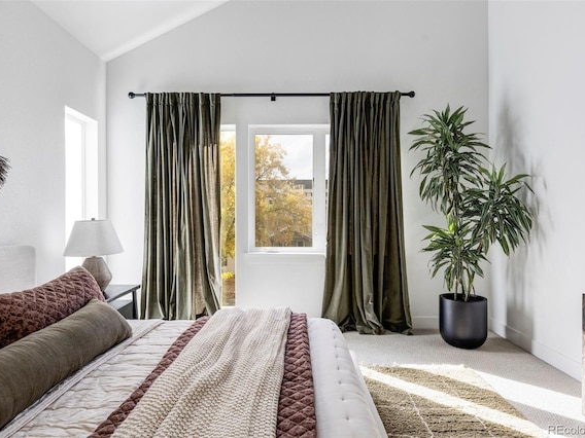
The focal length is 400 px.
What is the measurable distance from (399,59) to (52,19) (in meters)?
2.94

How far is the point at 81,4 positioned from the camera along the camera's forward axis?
295 cm

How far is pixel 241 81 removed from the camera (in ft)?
12.5

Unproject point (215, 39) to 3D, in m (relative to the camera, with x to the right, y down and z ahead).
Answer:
(-0.74, -1.72, 3.79)

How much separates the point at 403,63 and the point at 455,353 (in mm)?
2636

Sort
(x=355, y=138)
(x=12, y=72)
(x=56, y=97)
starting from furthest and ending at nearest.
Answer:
(x=355, y=138), (x=56, y=97), (x=12, y=72)

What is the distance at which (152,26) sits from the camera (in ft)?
11.9

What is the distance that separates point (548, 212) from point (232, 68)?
9.71 feet

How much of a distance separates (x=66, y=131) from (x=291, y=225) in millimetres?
2195

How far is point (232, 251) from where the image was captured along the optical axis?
13.0 ft

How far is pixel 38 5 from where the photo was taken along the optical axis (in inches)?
108

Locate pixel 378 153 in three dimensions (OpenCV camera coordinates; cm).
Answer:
(79, -60, 369)

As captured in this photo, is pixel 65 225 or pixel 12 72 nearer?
pixel 12 72

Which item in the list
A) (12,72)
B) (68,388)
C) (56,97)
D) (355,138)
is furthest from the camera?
(355,138)

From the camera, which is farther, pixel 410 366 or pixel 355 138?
pixel 355 138

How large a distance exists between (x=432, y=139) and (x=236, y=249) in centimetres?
217

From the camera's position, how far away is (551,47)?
2.92m

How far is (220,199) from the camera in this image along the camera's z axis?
147 inches

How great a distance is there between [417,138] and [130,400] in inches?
133

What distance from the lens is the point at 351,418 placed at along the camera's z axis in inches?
47.5

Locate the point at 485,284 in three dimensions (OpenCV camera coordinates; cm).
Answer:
(185, 63, 385)

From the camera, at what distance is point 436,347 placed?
131 inches

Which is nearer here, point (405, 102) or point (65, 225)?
point (65, 225)
